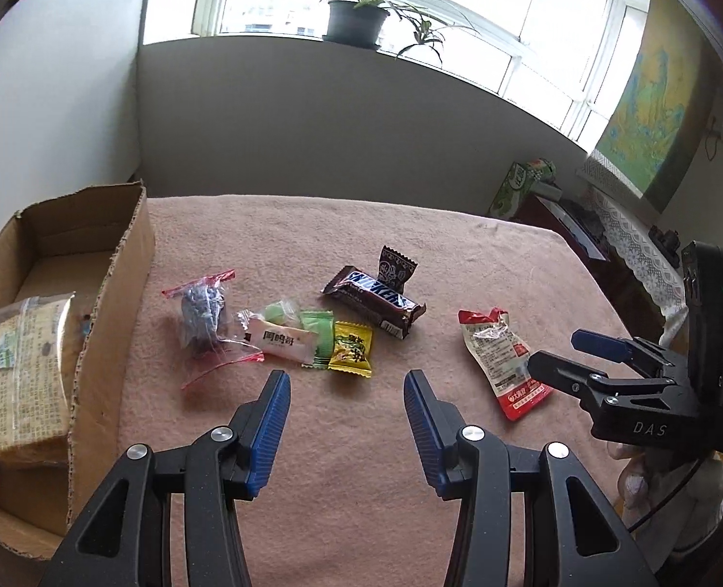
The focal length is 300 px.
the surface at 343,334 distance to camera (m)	0.209
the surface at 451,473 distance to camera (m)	0.068
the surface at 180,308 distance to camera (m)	0.187
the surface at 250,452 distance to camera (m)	0.068
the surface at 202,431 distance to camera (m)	0.137
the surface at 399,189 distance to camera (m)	0.850
